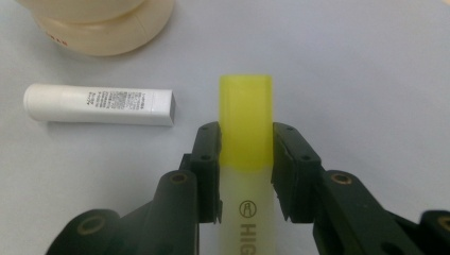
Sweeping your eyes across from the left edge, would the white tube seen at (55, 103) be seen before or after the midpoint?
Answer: before
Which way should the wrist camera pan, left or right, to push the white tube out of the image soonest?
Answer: right
